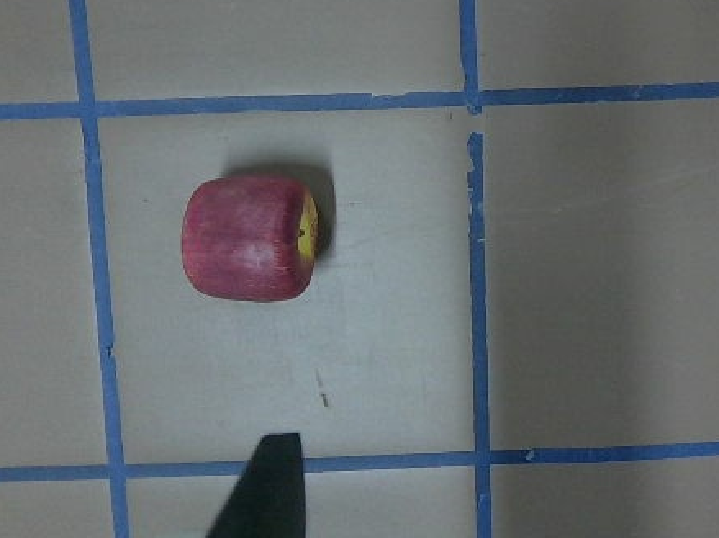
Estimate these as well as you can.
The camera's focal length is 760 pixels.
does the gripper need to shift left to line up with the red apple @ <251, 239> -> Yes
how far is the red apple @ <251, 239> in front of gripper along the direction its pointing
Use centimeters. -> The red apple @ <251, 239> is 26.8 cm ahead.
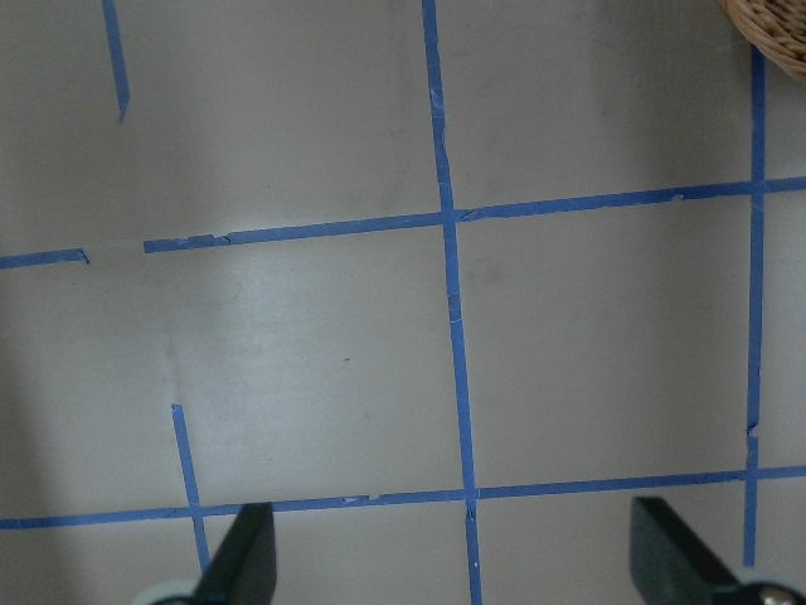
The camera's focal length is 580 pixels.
does the gripper need to shift left to line up with the basket @ <767, 25> -> No
how far is the basket @ <767, 25> in front of gripper along the direction its pointing
Use centimeters. -> The basket @ <767, 25> is 21.3 cm ahead.
